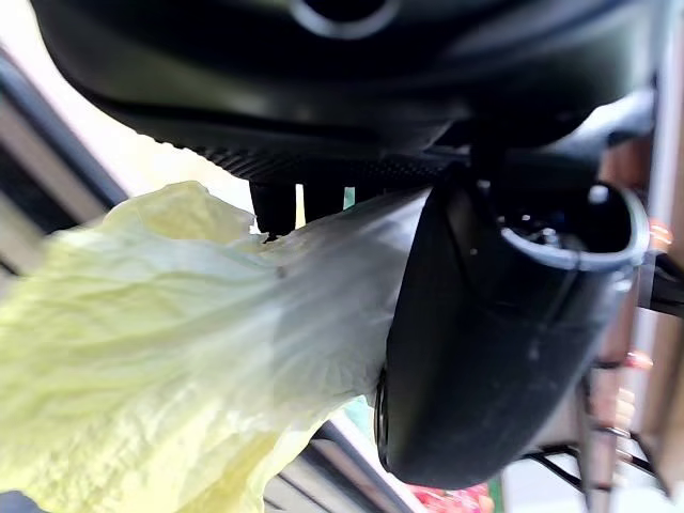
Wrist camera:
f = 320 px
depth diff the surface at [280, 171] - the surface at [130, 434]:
-35 millimeters.
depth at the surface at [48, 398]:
112 millimeters.
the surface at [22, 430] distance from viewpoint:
109 millimeters.
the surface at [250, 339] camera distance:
117 millimeters.
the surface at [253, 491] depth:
130 millimeters.
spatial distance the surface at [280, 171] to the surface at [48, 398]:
117 millimeters.
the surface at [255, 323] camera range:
116 millimeters.
